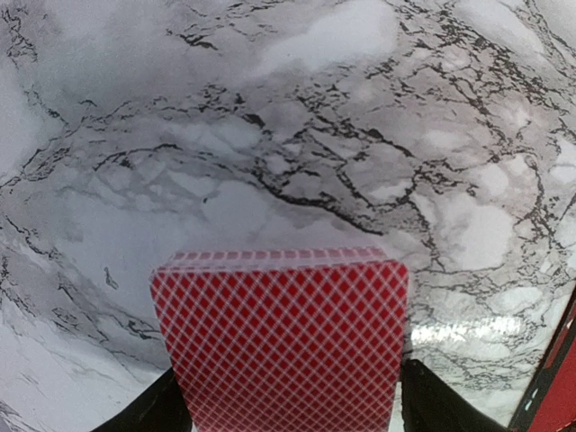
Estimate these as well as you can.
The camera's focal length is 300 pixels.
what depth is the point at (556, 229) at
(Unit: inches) Close to 3.1 inches.
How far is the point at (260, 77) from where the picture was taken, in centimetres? 7.3 centimetres from the camera.
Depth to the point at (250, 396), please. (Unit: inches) Roughly 3.2 inches from the viewpoint.
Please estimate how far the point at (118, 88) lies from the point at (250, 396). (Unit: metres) Around 0.100 metres.
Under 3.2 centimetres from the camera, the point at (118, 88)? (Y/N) N
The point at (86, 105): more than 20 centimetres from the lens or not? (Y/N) N
